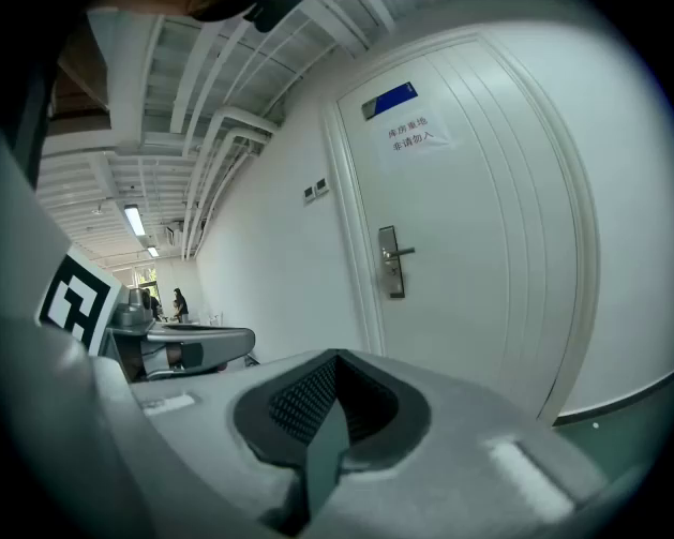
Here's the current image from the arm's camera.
### Where along the depth axis is point (x=452, y=261), counting from the camera, in cm? Digits only.
54

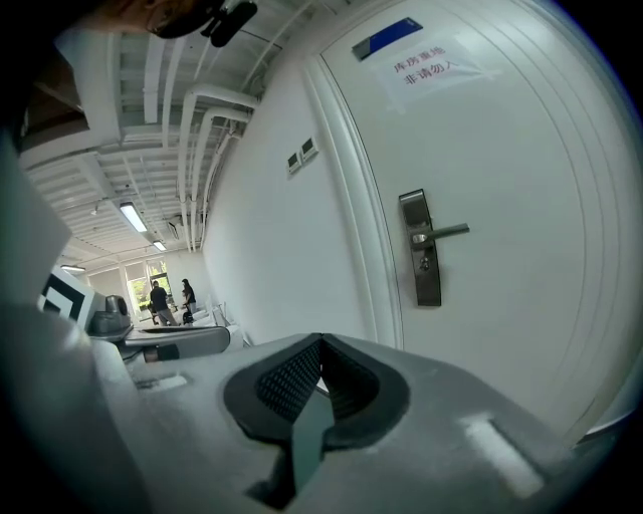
### Where along the depth axis is point (x=207, y=228), counting from the camera, in cm? Digits only.
267

